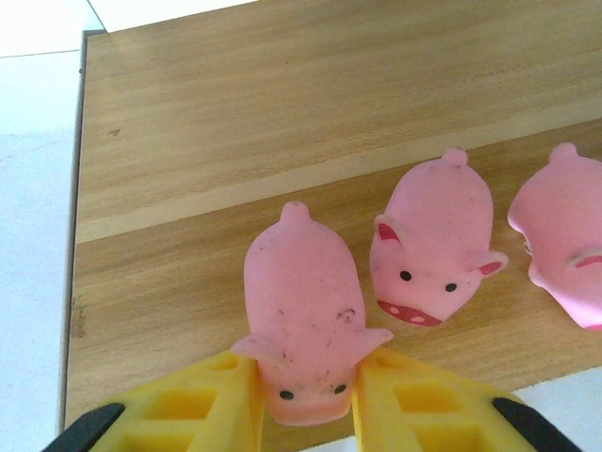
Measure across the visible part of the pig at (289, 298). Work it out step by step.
Real span ≈ 4.0 cm
Edges: (253, 241), (350, 395)
Span in pixels = sqrt((350 - 253)^2 + (395 - 241)^2) = 182 px
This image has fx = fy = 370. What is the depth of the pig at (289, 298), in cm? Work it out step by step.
Depth = focal length * real span / span in pixels = 370 * 4.0 / 182 = 8.1 cm
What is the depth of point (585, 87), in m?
0.146
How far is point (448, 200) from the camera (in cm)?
9.9
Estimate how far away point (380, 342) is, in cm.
7.7
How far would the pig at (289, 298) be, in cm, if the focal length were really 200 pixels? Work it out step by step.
Depth = focal length * real span / span in pixels = 200 * 4.0 / 182 = 4.4 cm
